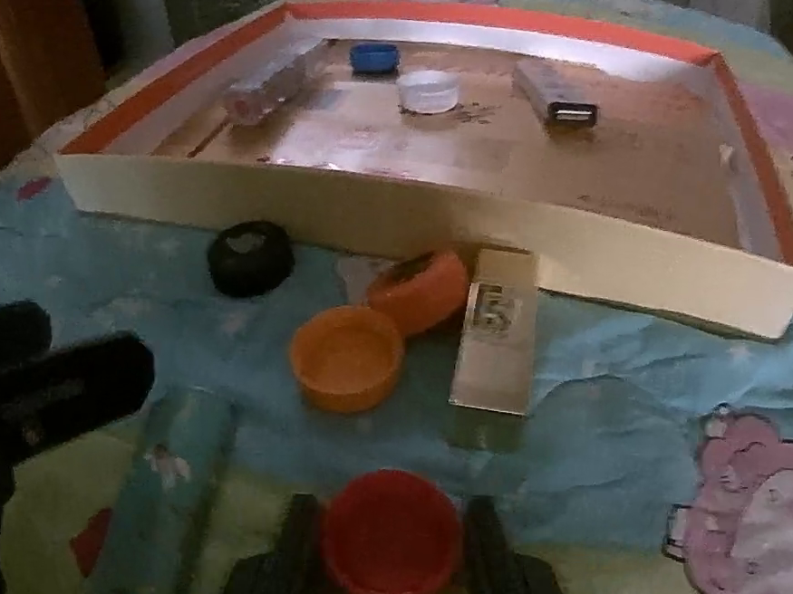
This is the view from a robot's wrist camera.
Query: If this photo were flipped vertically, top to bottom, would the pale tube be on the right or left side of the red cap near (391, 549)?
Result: left
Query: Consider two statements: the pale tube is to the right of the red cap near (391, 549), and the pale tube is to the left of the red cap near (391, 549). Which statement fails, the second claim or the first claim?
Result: the first claim
